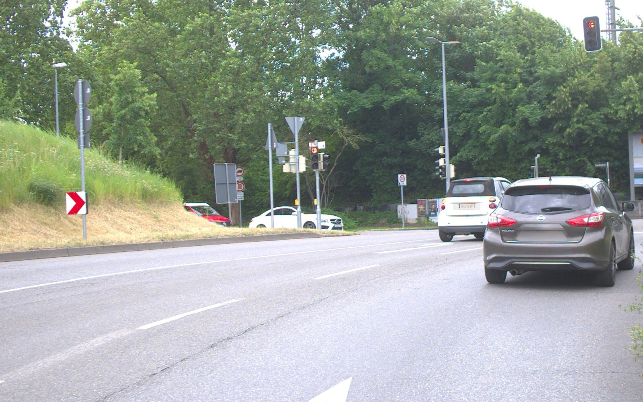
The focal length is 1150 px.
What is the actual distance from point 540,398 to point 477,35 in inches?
2228

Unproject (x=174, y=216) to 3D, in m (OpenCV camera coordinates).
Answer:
(-4.23, 0.58, 33.43)

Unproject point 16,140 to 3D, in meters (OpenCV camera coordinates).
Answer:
(-8.17, -1.50, 30.93)

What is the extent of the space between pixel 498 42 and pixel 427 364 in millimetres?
55644

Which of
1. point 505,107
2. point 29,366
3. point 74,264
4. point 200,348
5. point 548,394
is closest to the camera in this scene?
point 548,394

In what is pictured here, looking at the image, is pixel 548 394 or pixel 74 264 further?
pixel 74 264

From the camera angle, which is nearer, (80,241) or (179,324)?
(179,324)

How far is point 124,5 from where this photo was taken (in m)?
65.2

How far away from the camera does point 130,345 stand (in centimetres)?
1064

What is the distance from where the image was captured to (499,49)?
204 ft

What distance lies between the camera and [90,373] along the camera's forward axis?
9036 mm

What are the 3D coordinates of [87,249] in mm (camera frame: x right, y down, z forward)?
(-4718, 1062, 23316)

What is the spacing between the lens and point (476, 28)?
6345cm

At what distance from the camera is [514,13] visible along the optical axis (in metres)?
67.7

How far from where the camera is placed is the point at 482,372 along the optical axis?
9.26m

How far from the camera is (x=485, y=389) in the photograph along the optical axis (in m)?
8.64

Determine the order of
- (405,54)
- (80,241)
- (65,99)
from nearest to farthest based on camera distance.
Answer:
(80,241) < (65,99) < (405,54)

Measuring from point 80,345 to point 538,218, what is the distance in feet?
23.0

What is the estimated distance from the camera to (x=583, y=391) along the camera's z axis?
8.49 metres

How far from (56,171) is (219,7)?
37.1 meters

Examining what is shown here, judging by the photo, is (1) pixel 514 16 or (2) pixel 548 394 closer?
(2) pixel 548 394

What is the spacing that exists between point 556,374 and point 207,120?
53.8m

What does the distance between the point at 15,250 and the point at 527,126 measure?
41717mm
